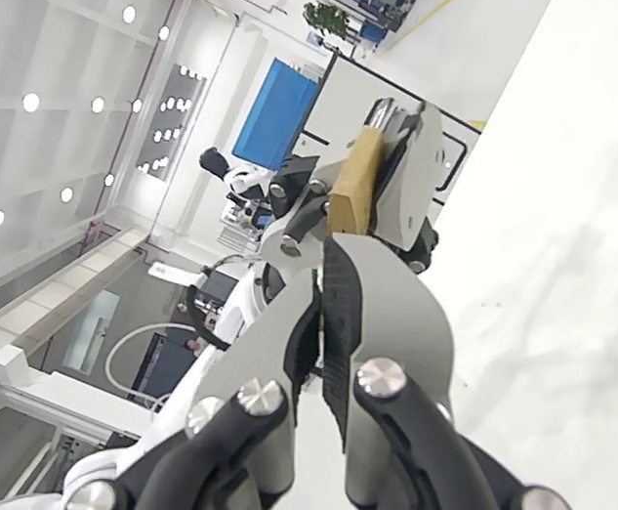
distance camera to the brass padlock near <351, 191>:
0.16 meters
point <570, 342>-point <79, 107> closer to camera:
point <570, 342>
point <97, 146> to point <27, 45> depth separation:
1.60 meters
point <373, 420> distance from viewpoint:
0.08 meters
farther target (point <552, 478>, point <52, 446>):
point <52, 446>
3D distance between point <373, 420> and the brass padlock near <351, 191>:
0.09 meters
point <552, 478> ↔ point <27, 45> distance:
5.51 meters
